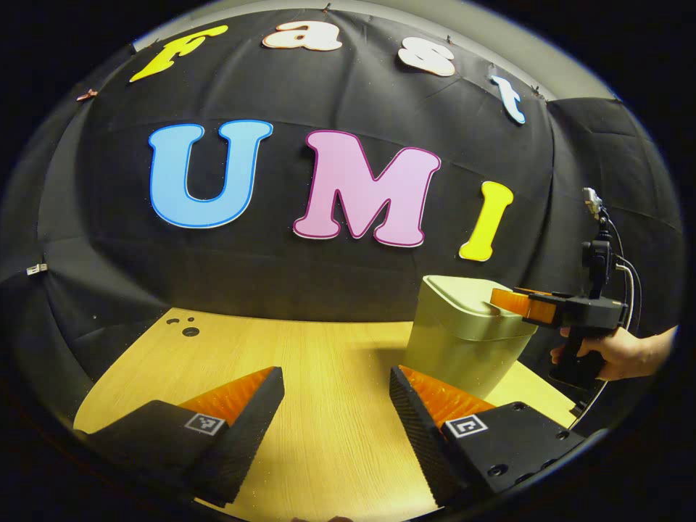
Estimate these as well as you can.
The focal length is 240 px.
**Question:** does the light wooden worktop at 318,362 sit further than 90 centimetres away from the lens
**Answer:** no

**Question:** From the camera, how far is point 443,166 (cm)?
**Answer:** I'd estimate 53.8 centimetres.

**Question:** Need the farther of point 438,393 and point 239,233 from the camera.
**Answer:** point 239,233

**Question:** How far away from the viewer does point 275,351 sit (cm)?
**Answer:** Approximately 54.1 centimetres.

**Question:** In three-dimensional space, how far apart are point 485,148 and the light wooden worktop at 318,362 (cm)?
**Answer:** Close to 82.5 centimetres.

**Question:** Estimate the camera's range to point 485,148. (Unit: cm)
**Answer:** It's 52.7 centimetres away.

